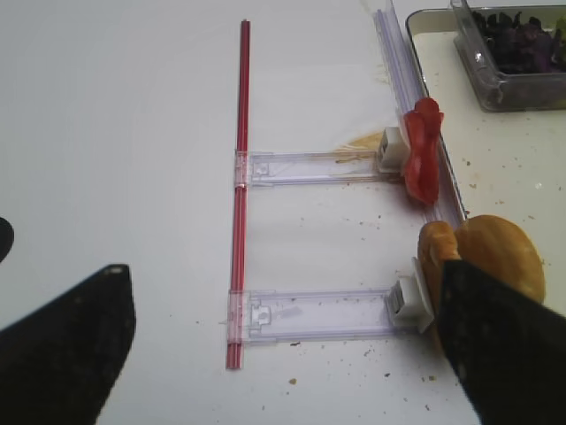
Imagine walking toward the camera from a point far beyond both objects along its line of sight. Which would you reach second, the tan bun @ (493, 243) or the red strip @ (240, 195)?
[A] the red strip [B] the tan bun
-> B
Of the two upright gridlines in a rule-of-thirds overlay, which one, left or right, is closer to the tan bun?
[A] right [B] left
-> A
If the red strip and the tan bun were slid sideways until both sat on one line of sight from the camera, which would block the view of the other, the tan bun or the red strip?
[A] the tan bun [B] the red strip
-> A
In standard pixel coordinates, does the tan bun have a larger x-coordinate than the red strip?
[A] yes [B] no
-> A
